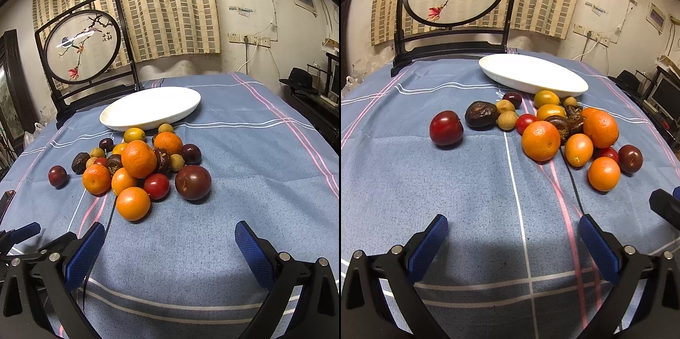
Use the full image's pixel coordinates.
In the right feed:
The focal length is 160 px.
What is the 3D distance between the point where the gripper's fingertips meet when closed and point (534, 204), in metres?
0.023

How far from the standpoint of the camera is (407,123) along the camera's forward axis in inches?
7.32

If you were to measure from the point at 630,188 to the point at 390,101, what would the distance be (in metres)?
0.408

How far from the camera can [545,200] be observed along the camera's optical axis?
0.469ft

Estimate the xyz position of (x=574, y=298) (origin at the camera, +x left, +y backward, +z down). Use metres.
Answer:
(-0.050, -0.087, 0.102)

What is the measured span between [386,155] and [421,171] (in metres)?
0.061

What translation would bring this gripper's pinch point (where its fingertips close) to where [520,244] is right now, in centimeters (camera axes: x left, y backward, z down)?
(-0.6, 1.4, 2.2)

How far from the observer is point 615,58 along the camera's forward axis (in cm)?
89.4

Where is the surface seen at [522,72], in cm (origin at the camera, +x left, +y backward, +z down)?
(-2.8, -34.9, -24.3)

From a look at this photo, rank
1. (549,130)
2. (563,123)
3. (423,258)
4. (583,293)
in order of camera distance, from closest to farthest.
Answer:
(423,258), (583,293), (549,130), (563,123)

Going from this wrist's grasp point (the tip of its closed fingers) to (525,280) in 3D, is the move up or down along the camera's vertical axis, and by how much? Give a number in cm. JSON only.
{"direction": "down", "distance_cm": 4.5}

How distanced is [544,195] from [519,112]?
0.457 ft

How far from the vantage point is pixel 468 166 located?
0.157 m

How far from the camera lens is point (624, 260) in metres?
0.054

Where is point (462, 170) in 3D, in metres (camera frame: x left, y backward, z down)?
(0.048, -0.153, 0.001)

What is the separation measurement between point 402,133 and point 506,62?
330mm

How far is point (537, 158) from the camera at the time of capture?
0.539ft

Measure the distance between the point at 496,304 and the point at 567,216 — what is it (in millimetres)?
96

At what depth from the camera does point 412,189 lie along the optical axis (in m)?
0.131

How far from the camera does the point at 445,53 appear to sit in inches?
14.45

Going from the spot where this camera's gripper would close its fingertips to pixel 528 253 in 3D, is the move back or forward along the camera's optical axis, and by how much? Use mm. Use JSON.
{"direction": "back", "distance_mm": 19}

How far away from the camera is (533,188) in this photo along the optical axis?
15.1 centimetres

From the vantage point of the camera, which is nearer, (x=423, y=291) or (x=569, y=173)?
(x=423, y=291)

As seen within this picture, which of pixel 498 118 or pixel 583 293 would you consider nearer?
pixel 583 293

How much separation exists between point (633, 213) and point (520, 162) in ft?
0.501

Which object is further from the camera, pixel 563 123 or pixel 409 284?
pixel 563 123

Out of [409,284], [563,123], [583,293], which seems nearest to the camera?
[409,284]
